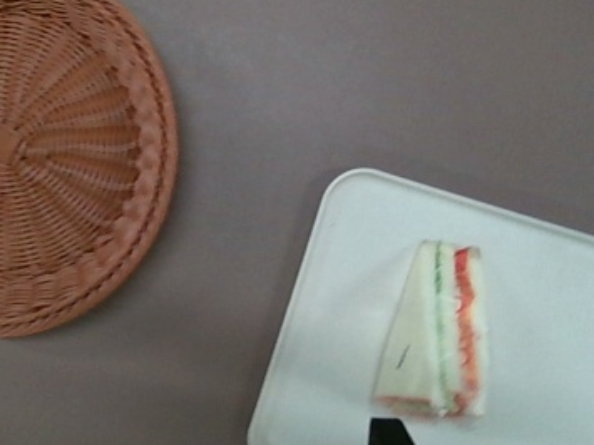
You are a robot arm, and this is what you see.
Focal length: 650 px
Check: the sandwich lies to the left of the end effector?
no
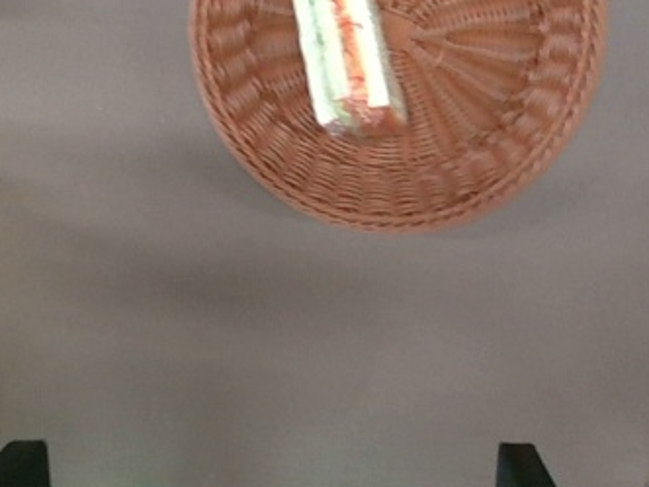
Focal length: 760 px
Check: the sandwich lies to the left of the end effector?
no
